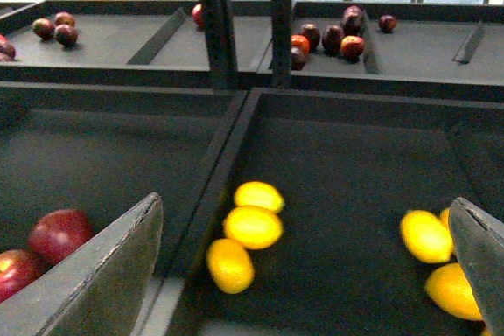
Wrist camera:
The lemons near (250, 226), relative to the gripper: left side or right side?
Left
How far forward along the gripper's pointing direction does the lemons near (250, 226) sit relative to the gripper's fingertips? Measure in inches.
12.0 in
